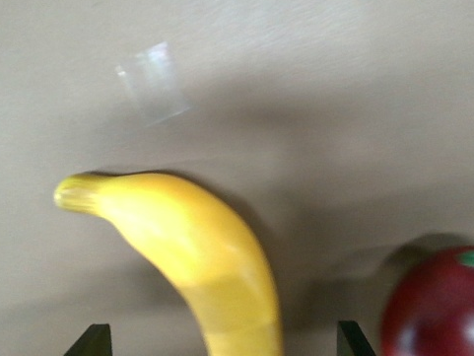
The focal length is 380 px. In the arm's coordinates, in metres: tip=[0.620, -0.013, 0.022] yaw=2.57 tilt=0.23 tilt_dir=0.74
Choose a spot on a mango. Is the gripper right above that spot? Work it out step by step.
Mango: at (469, 325)
Going straight down, the gripper lands at: (226, 331)
Offset right in the picture ~ 0.090 m
Offset up in the picture ~ 0.019 m
Picture right, in the arm's axes = (cos(yaw), sin(yaw)) = (cos(2.57), sin(2.57)) = (-0.841, 0.541)
Picture up, in the arm's axes = (-sin(yaw), cos(yaw)) = (-0.541, -0.841)
Move = offset right * picture right + offset up * picture up = 0.090 * (-0.841, 0.541) + 0.019 * (-0.541, -0.841) = (-0.086, 0.033) m
New position = tip + move = (0.620, -0.013) + (-0.086, 0.033) = (0.534, 0.020) m
Distance to move = sqrt((-0.086)**2 + 0.033**2) = 0.092 m
Lined up (within 0.02 m)? 0.092 >= 0.02, so no
